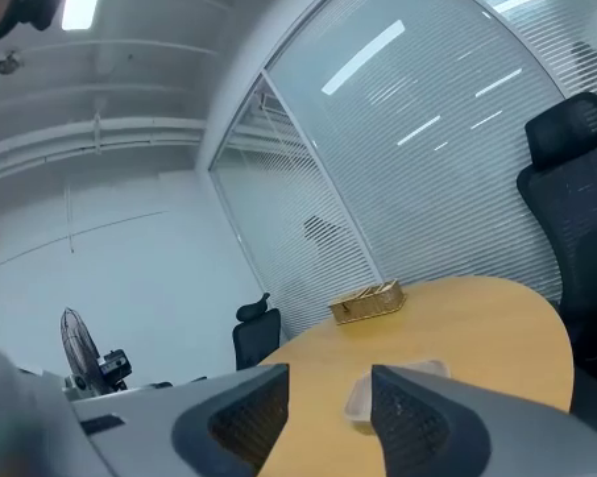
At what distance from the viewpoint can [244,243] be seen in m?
1.90

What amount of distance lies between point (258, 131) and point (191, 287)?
1418mm

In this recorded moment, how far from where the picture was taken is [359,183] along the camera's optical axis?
0.99 metres

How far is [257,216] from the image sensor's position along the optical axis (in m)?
1.66

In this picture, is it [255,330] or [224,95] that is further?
[224,95]

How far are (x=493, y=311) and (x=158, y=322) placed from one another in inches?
81.58

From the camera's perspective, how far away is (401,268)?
0.91m

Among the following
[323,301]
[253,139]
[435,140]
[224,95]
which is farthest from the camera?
[224,95]

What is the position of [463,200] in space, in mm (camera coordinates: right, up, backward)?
(670, 177, -664)

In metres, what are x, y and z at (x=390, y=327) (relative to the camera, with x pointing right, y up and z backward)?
(0.295, -0.284, -0.557)

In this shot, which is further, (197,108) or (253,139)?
(197,108)

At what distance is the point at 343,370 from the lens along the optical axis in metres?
0.45

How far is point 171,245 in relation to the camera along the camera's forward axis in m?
1.77

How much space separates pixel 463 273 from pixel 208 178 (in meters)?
2.33

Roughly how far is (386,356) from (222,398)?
493 mm

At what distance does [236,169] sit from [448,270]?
1.76 meters

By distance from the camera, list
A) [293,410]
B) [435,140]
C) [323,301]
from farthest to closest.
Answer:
[323,301] → [435,140] → [293,410]

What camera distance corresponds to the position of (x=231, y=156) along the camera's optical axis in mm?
1780

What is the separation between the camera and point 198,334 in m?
1.53

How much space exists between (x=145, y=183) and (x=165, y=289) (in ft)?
3.89

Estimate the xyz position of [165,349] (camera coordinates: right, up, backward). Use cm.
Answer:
(-113.7, -87.9, -136.8)

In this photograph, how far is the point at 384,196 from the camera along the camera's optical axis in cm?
91.2

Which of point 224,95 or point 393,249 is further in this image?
point 224,95
